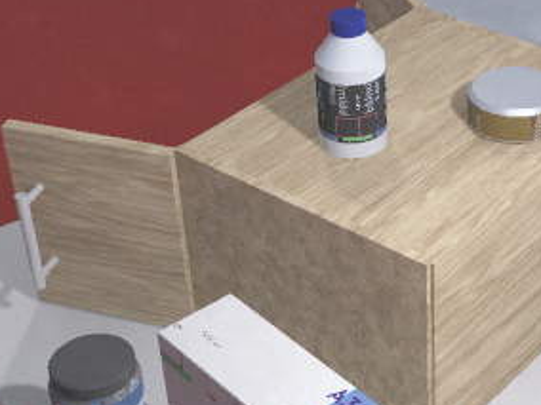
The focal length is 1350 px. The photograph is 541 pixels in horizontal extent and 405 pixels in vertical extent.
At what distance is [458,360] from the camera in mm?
1110

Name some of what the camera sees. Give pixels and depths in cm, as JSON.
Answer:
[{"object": "can", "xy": [515, 105], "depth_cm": 114.2}]

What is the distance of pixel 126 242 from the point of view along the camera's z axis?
4.138ft

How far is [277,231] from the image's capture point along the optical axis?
3.733 ft

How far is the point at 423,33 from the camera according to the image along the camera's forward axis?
1.337 metres

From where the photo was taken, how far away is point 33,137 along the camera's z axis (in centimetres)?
123.4
